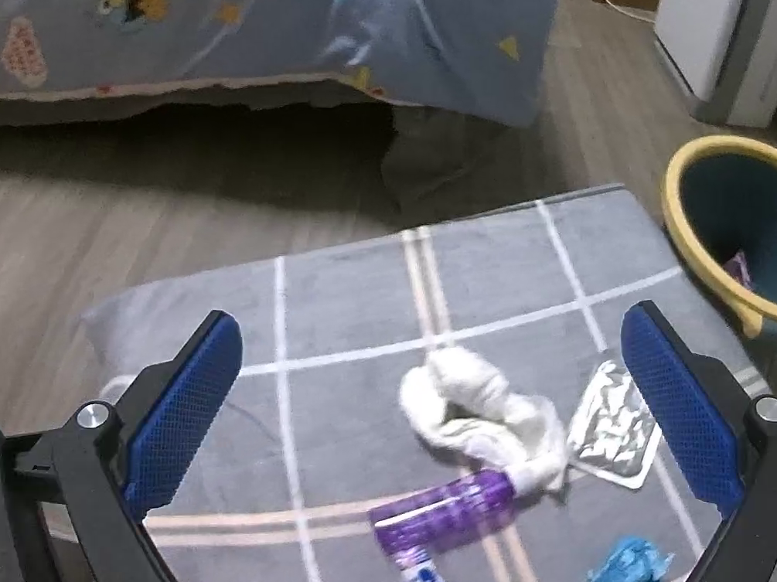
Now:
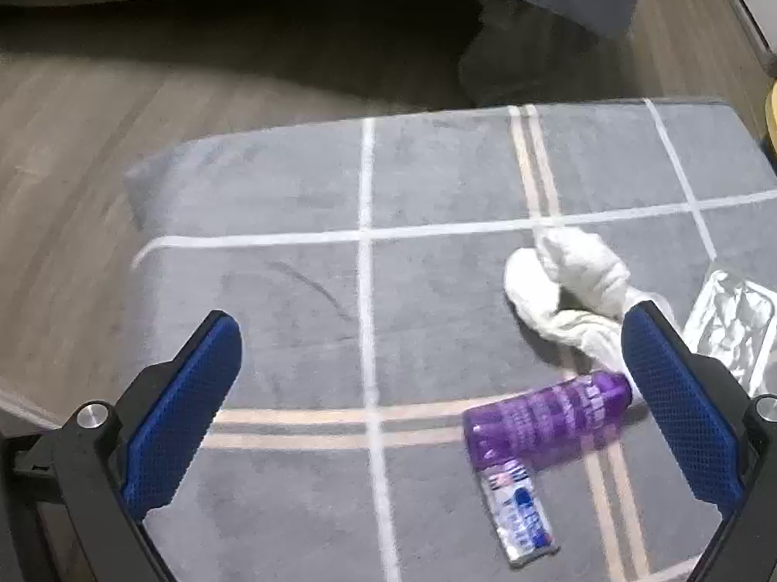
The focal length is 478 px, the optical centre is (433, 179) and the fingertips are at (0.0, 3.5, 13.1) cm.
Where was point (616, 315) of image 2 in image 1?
[500, 420]
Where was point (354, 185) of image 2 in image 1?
[270, 323]
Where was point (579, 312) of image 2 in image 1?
[467, 420]
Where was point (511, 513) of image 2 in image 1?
out of view
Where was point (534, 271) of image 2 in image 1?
[424, 388]
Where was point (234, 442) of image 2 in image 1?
[195, 540]
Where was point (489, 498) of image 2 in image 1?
[399, 577]
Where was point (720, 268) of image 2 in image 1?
[608, 359]
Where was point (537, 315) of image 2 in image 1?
[426, 427]
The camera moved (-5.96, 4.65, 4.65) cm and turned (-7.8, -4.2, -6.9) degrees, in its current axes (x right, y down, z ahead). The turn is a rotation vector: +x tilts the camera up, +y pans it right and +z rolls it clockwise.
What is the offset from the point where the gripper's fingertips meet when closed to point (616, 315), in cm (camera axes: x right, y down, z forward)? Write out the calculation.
Match in image 1: (500, 420)
Lens distortion: too large to triangulate
Estimated depth ≈ 26.3 cm
Right of the camera ≈ 11.0 cm
Down from the camera ≈ 8.2 cm
From the fingertips = (right, down, depth) - fingertips = (11.0, 8.2, 26.3) - (0.0, 3.5, 13.1) = (11.0, 4.7, 13.2) cm
Between the fingers? no
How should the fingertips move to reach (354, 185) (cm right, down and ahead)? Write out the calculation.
Match in image 1: (270, 323)
Lens distortion: too large to triangulate
Estimated depth ≈ 33.0 cm
Right of the camera = (x - centre x) · depth / focal length = (354 - 433) · 33.0 / 478 = -5.5 cm
Down from the camera = (y - centre y) · depth / focal length = (185 - 179) · 33.0 / 478 = 0.4 cm
From the fingertips = (right, down, depth) - fingertips = (-5.5, 0.4, 33.0) - (0.0, 3.5, 13.1) = (-5.5, -3.1, 19.9) cm
Between the fingers? no
